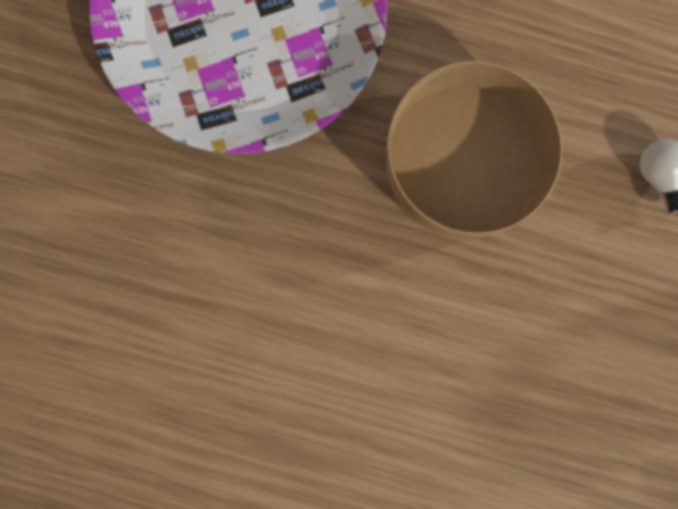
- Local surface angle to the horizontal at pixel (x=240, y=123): 27°
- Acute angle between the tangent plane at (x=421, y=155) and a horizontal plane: 0°
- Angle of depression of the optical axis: 85°
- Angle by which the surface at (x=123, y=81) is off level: 28°
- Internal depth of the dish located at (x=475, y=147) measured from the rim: 1.4 inches
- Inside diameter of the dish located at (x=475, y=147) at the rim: 3.4 inches
